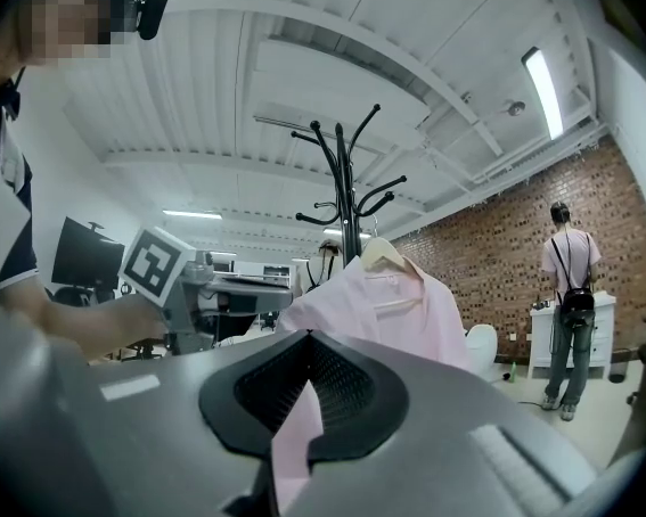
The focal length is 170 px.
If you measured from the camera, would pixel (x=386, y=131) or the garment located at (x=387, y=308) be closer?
garment located at (x=387, y=308)
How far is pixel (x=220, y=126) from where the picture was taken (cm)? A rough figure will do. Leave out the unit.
147
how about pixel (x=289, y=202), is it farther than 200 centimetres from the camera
yes
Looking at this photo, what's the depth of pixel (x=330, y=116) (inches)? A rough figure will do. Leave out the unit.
47
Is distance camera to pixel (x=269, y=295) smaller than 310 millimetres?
yes
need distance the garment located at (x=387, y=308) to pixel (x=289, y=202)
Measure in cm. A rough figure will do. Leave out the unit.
326
